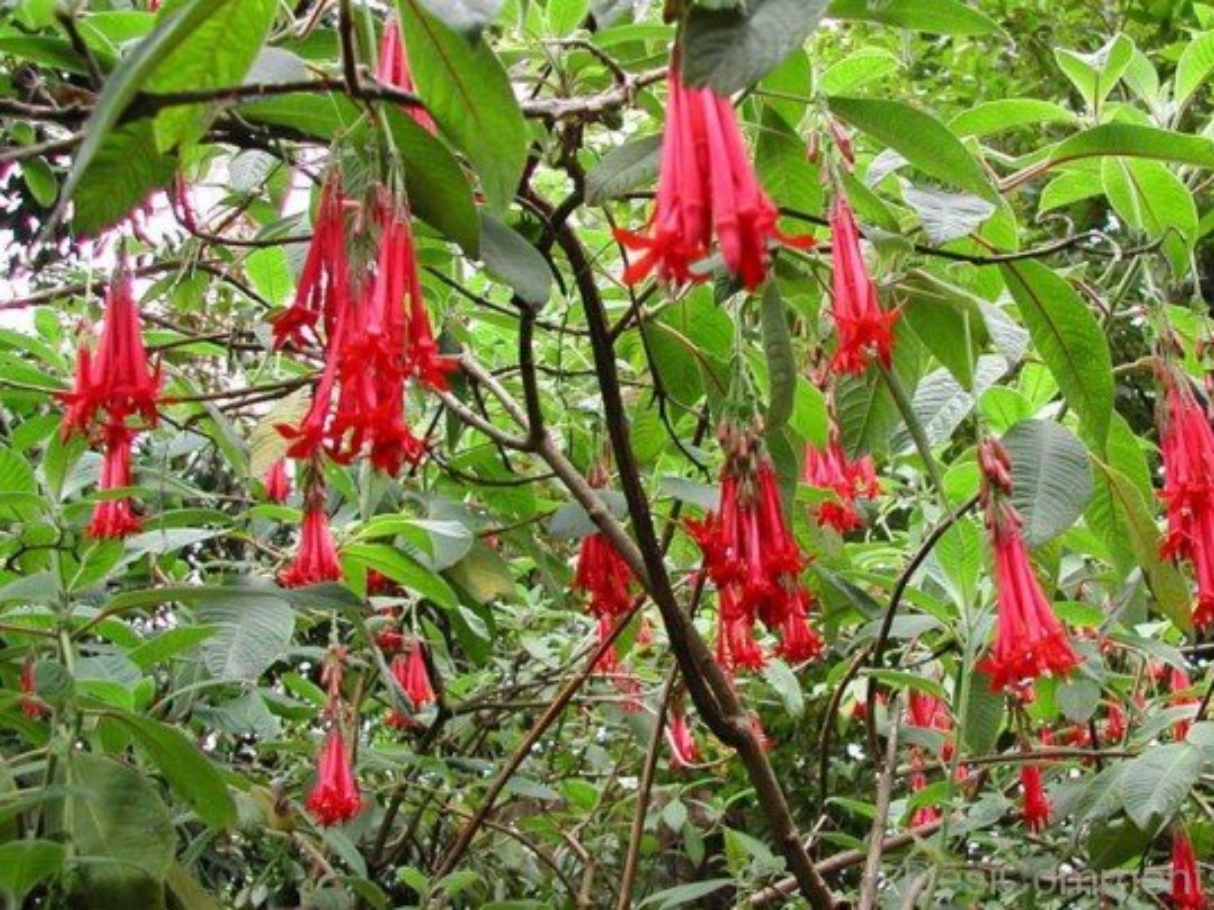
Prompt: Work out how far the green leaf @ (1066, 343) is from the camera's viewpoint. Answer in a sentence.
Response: It's about 70.6 centimetres away.

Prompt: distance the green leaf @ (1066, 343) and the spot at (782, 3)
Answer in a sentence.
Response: My estimate is 22.6 centimetres.

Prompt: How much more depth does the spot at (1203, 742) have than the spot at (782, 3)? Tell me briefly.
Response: 33.7 centimetres, approximately.

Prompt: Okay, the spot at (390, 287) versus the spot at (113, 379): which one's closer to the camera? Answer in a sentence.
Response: The spot at (390, 287) is the nearer one.

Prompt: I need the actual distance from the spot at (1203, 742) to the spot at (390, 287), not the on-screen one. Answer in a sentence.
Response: The distance is about 43.1 centimetres.

